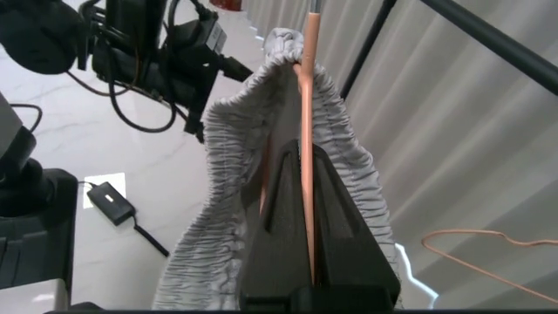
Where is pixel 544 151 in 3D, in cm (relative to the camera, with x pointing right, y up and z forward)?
(80.0, 1.7, 82.6)

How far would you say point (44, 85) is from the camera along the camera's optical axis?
1.514m

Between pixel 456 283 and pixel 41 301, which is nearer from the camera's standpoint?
pixel 41 301

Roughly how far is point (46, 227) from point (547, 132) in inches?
49.29

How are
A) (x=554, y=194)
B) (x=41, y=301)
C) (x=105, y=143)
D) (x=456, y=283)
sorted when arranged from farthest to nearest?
(x=105, y=143), (x=456, y=283), (x=554, y=194), (x=41, y=301)

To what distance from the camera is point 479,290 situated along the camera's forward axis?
3.393ft

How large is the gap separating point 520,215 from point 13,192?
51.16 inches

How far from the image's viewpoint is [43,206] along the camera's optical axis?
0.474m

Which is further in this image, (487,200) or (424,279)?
(424,279)

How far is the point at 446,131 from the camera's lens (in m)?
1.091

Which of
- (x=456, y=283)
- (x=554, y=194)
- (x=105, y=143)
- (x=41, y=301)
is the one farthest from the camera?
(x=105, y=143)

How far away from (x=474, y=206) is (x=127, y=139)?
1.586 meters

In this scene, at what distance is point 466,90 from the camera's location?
3.296 ft

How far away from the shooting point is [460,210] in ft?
3.550

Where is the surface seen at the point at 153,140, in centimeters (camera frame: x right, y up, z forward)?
(-65.6, 8.6, 147.2)

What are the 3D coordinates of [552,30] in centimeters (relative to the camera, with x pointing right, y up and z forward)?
(76.1, 35.0, 76.6)

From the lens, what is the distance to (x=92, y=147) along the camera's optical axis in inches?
53.14

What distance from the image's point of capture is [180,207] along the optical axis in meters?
1.273

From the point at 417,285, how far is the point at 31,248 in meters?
1.404

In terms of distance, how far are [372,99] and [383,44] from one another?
0.873ft

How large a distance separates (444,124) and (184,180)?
1.174 metres

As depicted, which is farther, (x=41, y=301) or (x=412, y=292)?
(x=412, y=292)

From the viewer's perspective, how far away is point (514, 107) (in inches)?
34.49
